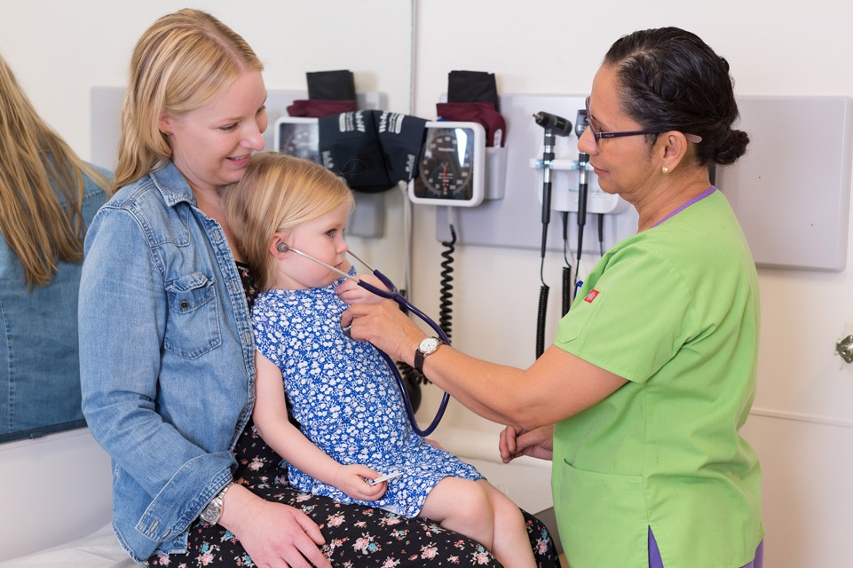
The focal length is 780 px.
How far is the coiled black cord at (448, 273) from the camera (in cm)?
204.1
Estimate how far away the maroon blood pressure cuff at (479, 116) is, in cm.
191.1
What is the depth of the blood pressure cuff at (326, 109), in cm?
199.8
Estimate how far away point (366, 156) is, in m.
1.939
